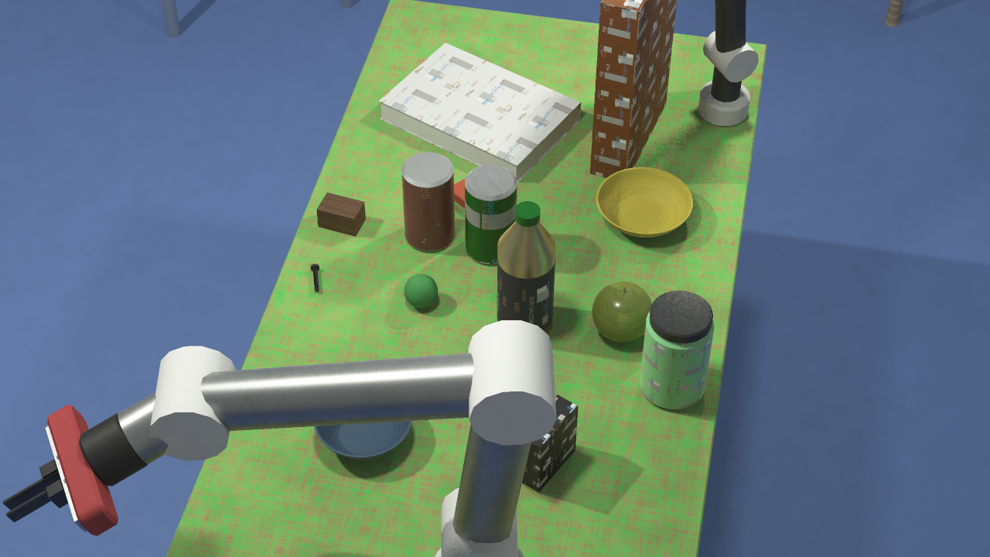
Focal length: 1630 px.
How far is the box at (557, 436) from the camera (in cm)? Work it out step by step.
True size ≈ 10.8 cm
Opposite edges: (531, 487), (575, 404)
Size in the image = √((575 - 531)² + (487 - 404)²) = 94 px
Distance = focal length · true size / size in the image = 1630 · 10.8 / 94 = 187.3 cm
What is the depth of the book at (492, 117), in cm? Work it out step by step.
True size ≈ 24.0 cm
Opposite edges: (405, 79), (555, 145)
Size in the image = √((555 - 405)² + (145 - 79)²) = 164 px
Distance = focal length · true size / size in the image = 1630 · 24.0 / 164 = 238.5 cm
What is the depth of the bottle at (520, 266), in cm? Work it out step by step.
True size ≈ 6.8 cm
Opposite edges: (497, 266), (554, 268)
Size in the image = √((554 - 497)² + (268 - 266)²) = 57 px
Distance = focal length · true size / size in the image = 1630 · 6.8 / 57 = 194.5 cm
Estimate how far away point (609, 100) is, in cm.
213.0
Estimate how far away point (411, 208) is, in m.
2.080
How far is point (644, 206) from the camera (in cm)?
218.5
